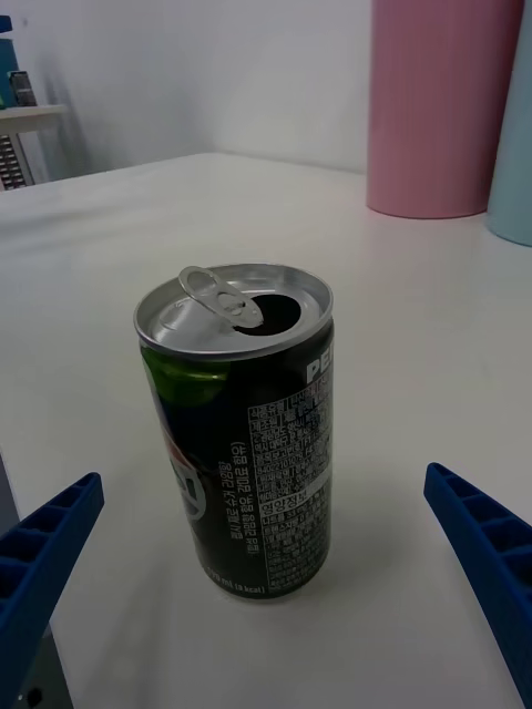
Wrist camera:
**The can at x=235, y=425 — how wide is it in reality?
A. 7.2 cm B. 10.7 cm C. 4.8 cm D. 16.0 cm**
C

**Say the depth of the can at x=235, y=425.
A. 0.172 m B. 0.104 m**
B

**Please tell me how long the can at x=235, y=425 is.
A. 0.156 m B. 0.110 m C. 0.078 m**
B

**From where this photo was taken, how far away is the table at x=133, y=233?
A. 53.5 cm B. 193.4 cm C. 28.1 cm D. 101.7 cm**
A

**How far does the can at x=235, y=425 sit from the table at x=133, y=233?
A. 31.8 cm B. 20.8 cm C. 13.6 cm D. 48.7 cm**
D

